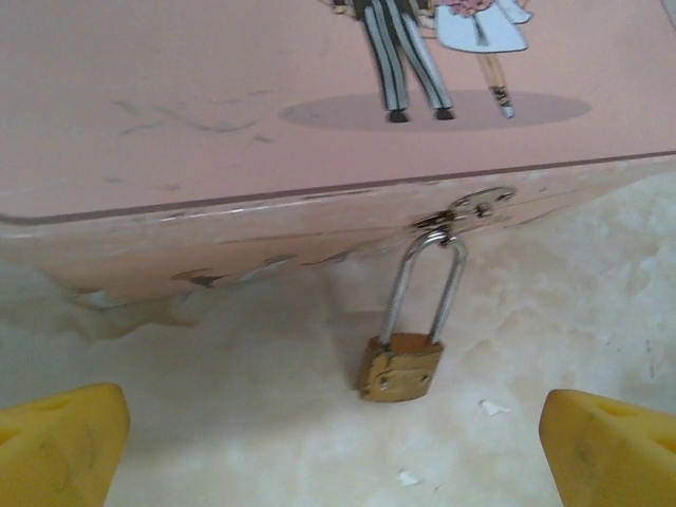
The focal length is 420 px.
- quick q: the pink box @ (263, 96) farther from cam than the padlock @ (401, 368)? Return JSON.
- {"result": false}
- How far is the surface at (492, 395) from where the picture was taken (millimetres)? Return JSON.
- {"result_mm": 192}
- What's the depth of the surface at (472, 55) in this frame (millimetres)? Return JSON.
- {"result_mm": 122}
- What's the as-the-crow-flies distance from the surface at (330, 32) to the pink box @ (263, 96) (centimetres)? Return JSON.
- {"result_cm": 2.9}
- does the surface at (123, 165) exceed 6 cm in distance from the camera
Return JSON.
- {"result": true}
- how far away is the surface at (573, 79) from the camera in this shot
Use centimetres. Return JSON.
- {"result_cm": 13.5}
